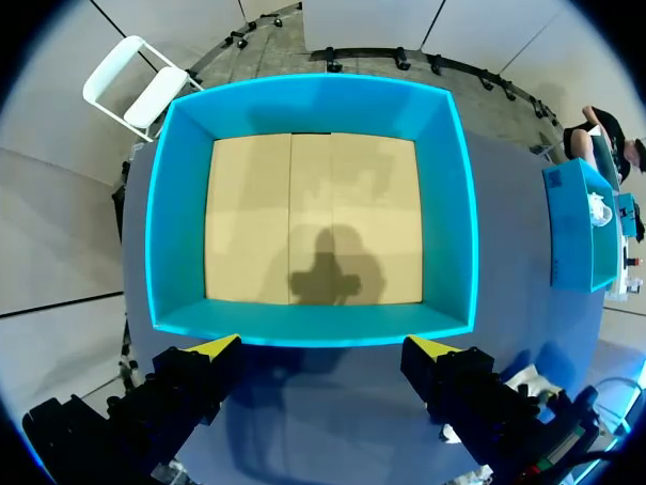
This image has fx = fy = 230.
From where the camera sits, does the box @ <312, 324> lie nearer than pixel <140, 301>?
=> yes
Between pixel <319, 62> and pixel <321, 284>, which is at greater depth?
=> pixel <319, 62>
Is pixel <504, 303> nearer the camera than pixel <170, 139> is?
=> no
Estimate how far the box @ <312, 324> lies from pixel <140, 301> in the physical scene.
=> 14.7 in
